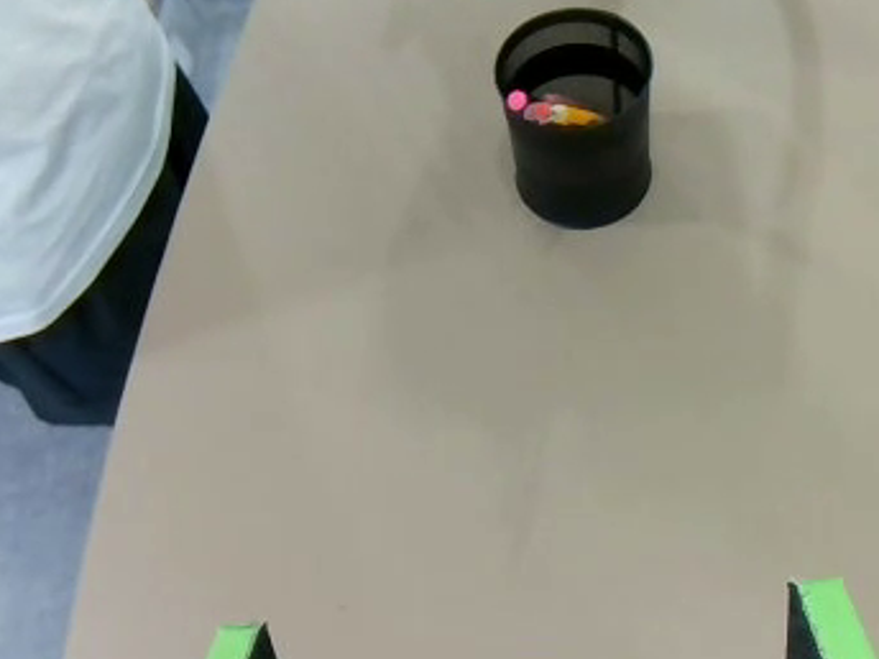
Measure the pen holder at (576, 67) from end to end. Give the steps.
Actual size ≈ 12.6 cm
Opposite edges: (573, 8), (573, 228)
Apparent size = 228 − 8 = 220 px
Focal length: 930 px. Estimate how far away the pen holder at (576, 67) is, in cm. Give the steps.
Distance from the camera = focal length × actual size / apparent size = 930 × 12.6 / 220 = 53.3 cm
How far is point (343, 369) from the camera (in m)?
0.522
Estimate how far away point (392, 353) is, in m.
0.523
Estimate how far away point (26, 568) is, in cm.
149.7
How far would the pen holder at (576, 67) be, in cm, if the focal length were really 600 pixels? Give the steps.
Distance from the camera = focal length × actual size / apparent size = 600 × 12.6 / 220 = 34.4 cm
